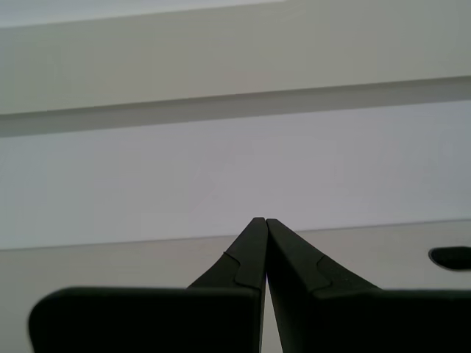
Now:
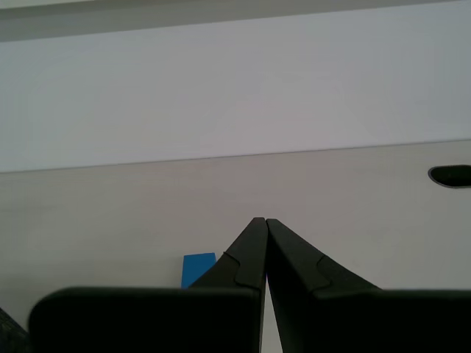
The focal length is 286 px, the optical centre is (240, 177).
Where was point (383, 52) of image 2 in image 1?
[372, 142]
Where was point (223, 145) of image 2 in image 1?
[226, 224]
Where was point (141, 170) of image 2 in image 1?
[145, 248]
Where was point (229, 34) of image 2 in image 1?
[234, 127]
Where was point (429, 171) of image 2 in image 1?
[429, 252]
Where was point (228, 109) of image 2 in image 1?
[231, 191]
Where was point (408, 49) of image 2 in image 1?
[394, 140]
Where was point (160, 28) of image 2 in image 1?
[172, 122]
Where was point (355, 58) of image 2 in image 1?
[348, 147]
